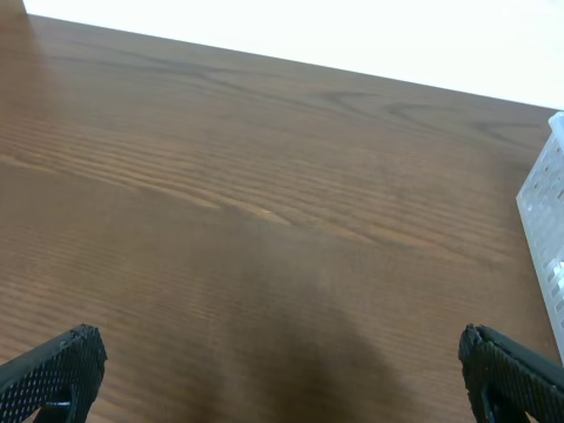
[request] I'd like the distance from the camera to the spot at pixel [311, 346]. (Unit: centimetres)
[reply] 24.8
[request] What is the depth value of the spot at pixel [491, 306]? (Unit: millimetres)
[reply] 287
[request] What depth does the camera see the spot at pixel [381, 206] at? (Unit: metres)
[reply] 0.357
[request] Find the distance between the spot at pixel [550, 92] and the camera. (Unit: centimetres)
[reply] 54.5
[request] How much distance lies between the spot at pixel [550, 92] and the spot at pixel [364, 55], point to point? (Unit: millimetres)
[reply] 270
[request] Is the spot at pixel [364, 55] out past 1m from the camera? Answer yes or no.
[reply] No.
